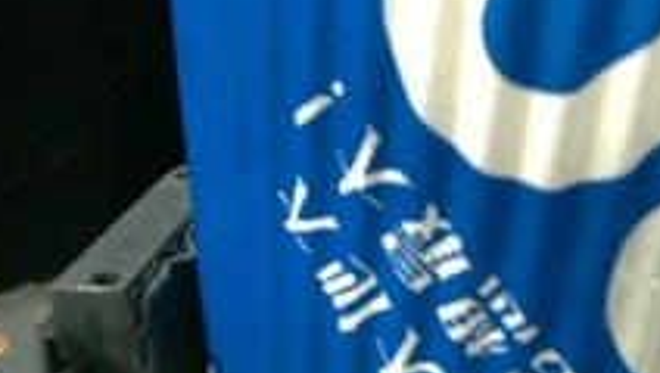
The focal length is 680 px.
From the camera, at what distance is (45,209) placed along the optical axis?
4.257 ft

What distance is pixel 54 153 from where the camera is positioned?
49.64 inches

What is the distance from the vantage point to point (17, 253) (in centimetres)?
130.5

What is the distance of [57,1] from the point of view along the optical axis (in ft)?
3.754

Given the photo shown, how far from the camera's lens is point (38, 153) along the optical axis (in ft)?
4.080

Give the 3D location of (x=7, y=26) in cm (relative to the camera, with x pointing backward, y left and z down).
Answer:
(-112.0, 49.2, -25.1)

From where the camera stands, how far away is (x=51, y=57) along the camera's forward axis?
118.2 cm

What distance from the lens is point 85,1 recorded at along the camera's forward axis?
1.170m

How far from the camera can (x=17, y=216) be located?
50.09 inches

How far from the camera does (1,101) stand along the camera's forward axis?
1165mm

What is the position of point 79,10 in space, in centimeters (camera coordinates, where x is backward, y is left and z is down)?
(-117.3, 40.6, -29.2)
